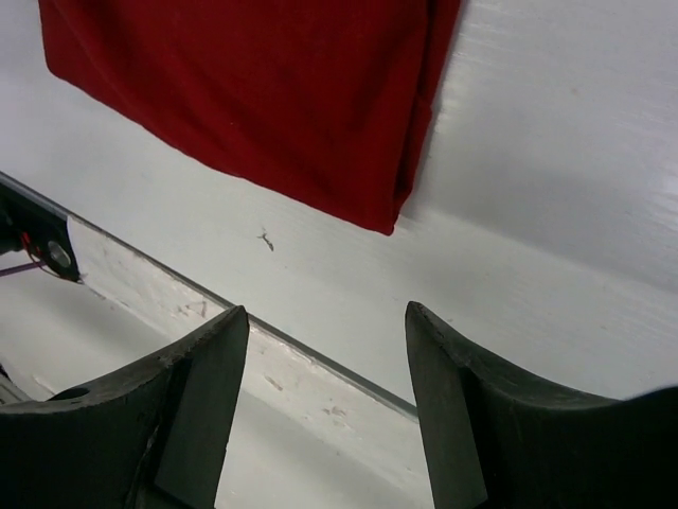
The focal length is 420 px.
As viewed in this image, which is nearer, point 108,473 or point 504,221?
point 108,473

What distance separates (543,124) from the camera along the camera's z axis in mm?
149

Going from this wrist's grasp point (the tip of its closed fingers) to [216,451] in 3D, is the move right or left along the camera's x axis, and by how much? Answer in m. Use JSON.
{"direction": "left", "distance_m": 0.028}

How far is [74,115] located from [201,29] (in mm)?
176

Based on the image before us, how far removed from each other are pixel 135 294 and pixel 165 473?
339mm

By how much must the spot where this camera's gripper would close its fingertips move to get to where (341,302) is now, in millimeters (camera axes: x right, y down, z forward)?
(6, 8, 101)

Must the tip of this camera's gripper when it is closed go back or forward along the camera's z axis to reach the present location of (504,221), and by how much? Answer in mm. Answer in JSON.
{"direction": "forward", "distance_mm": 25}

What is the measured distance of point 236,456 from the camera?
475 mm

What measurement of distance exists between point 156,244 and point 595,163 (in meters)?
0.292

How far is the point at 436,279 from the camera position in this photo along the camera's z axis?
207 mm

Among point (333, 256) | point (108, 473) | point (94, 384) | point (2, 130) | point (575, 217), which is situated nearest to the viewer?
point (108, 473)

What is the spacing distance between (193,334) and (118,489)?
0.051 m

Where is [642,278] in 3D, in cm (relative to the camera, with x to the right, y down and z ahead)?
(11.5, 0.8, 15.8)

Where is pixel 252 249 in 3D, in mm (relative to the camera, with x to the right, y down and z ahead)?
(-56, -5, 267)

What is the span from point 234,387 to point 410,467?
0.702ft

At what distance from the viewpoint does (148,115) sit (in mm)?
199

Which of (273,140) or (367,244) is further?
(367,244)

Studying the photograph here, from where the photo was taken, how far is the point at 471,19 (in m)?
0.144

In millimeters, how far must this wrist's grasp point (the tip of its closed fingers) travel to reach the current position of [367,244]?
76

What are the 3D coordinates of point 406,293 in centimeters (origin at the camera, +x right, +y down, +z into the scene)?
(3.4, 1.9, 22.1)

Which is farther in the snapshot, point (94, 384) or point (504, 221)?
point (504, 221)

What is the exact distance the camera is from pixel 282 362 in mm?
310

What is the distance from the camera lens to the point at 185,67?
7.16 inches

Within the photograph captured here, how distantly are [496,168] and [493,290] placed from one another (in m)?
0.059

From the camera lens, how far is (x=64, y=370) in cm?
65.4

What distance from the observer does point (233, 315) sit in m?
0.131

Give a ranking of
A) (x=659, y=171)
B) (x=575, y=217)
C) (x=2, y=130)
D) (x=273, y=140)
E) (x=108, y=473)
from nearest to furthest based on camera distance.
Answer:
(x=108, y=473), (x=659, y=171), (x=575, y=217), (x=273, y=140), (x=2, y=130)
